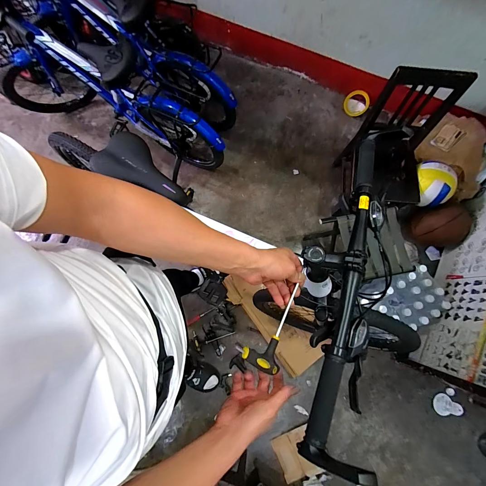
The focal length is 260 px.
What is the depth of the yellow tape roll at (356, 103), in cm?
151.8
